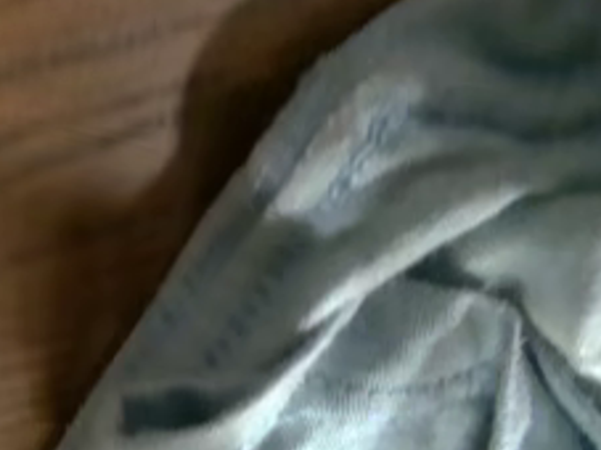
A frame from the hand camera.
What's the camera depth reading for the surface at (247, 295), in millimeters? It's roughly 93 mm from the lens.
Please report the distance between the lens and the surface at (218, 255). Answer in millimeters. It's 93 mm away.
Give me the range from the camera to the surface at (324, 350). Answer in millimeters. 100 mm or so.
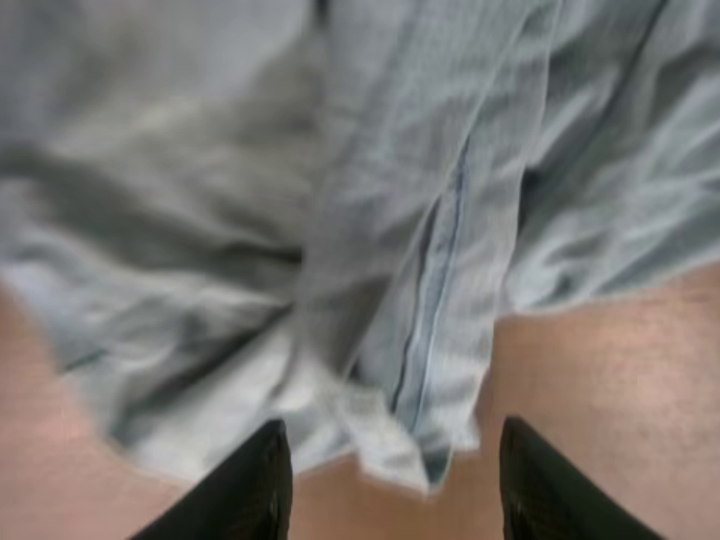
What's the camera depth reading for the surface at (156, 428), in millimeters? It's roughly 159 mm from the lens.
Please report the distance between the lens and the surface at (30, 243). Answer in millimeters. It's 140 mm away.
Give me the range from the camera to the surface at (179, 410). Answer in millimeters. 155 mm or so.
